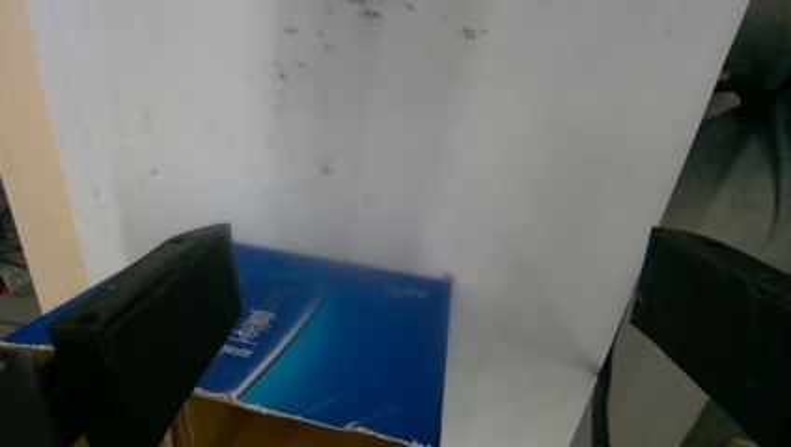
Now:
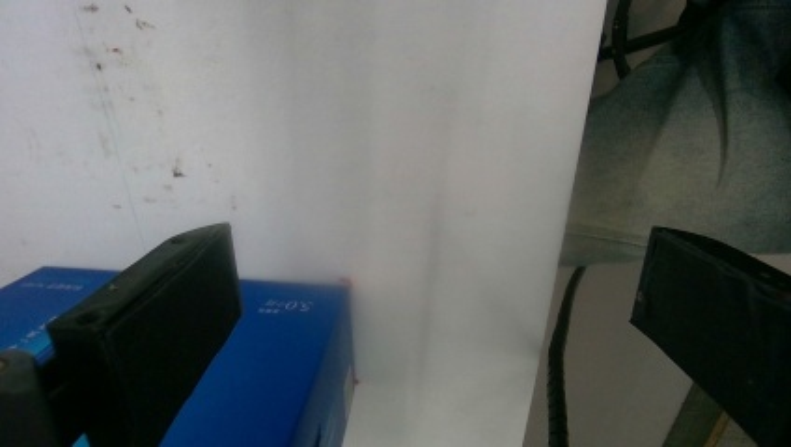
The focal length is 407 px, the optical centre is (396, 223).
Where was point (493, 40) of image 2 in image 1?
[618, 96]
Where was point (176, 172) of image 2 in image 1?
[324, 168]
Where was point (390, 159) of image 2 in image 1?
[512, 180]
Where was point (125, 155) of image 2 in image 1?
[284, 149]
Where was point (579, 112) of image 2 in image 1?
[678, 162]
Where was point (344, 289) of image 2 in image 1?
[447, 284]
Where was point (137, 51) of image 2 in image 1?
[318, 67]
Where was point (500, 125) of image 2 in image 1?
[611, 165]
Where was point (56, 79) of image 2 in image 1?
[244, 81]
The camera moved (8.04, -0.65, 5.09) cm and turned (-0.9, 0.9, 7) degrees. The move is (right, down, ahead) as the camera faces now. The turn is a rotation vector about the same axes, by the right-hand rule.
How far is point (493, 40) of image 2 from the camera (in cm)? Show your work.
Same point in image 1: (618, 96)
Lens distortion: small
Corrected for the turn = (618, 96) rotated by (0.9, -0.9, -7) degrees = (594, 64)
Disparity in x = 594 - 493 = 101 px
Pixels from centre = 594 - 396 = 198 px
Depth = (focal length * move right - pixels from centre * move ahead) / disparity = (407 * 8.04 - 198 * 5.09) / 101 = (3272.28 - 1007.82) / 101 = 2264.46 / 101 = 22.4 cm
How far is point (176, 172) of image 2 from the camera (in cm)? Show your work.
Same point in image 1: (324, 168)
Lens distortion: small
Corrected for the turn = (324, 168) rotated by (0.9, -0.9, -7) degrees = (311, 171)
Disparity in x = 311 - 176 = 135 px
Pixels from centre = 311 - 396 = -85 px
Depth = (focal length * move right - pixels from centre * move ahead) / disparity = (407 * 8.04 - (-85) * 5.09) / 135 = (3272.28 - (-432.65)) / 135 = 3704.93 / 135 = 27.4 cm
